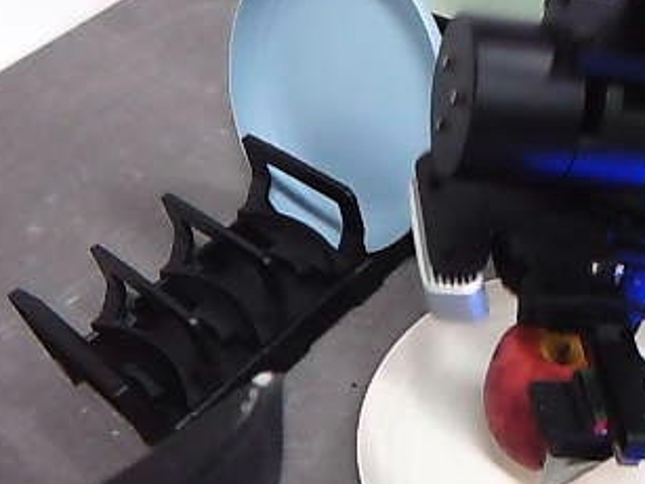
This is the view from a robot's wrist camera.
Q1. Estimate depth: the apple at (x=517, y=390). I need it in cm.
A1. Estimated at 45.5 cm.

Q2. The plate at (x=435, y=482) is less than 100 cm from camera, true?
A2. yes

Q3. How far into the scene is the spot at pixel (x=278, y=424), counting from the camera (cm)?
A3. About 13.0 cm from the camera.

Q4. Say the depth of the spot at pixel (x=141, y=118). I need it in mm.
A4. It's about 807 mm away.

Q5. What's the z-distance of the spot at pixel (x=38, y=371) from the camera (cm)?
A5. I'd estimate 64.4 cm.

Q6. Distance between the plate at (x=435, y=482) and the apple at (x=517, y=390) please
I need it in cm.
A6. Somewhere around 8.2 cm.

